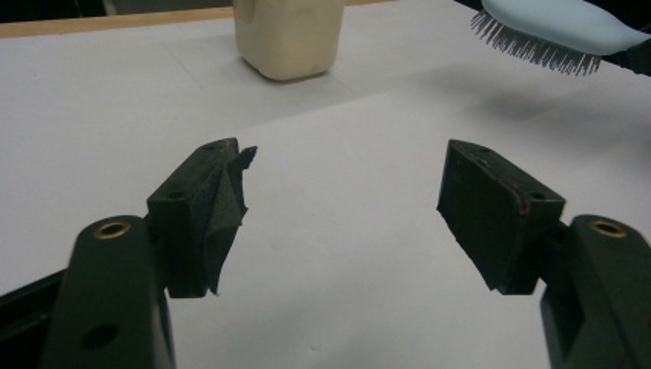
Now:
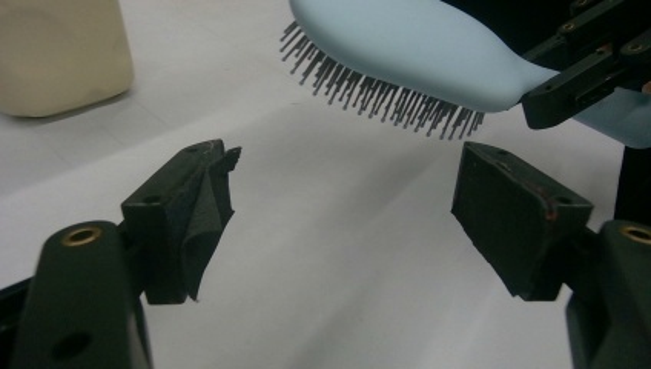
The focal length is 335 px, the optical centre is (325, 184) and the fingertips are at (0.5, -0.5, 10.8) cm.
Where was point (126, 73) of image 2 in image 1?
[334, 56]
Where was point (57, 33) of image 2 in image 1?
[312, 23]
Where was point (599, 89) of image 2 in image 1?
out of view
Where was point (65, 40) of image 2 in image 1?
[314, 28]
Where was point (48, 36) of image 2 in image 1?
[307, 24]
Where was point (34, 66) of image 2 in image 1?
[294, 44]
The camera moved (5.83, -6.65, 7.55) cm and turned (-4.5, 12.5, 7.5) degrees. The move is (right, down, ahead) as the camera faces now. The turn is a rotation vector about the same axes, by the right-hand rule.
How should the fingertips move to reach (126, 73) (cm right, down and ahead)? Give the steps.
In image 1: (334, 56)
Lens distortion: small
Corrected for the turn = (334, 56) rotated by (4.5, -12.5, -7.5) degrees = (240, 26)
Shift in x = 240 - 126 = 114 px
Pixels from centre = 240 - 325 = -85 px
Depth = (focal length * move right - pixels from centre * move ahead) / shift = (335 * 5.83 - (-85) * 7.55) / 114 = (1953.05 - (-641.75)) / 114 = 2594.8 / 114 = 22.8 cm
Right of the camera ~ -13.8 cm
Down from the camera ~ -7.7 cm
Offset = (right, down, depth) - fingertips = (-13.8, -7.7, 22.8) - (0.5, -0.5, 10.8) = (-14.3, -7.2, 12.0) cm
Between the fingers? no
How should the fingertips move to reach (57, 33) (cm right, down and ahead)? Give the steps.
In image 1: (312, 23)
Lens distortion: small
Corrected for the turn = (312, 23) rotated by (4.5, -12.5, -7.5) degrees = (210, -10)
Shift in x = 210 - 57 = 153 px
Pixels from centre = 210 - 325 = -115 px
Depth = (focal length * move right - pixels from centre * move ahead) / shift = (335 * 5.83 - (-115) * 7.55) / 153 = (1953.05 - (-868.25)) / 153 = 2821.3 / 153 = 18.4 cm
Right of the camera ~ -14.9 cm
Down from the camera ~ -8.4 cm
Offset = (right, down, depth) - fingertips = (-14.9, -8.4, 18.4) - (0.5, -0.5, 10.8) = (-15.4, -7.9, 7.6) cm
Between the fingers? no
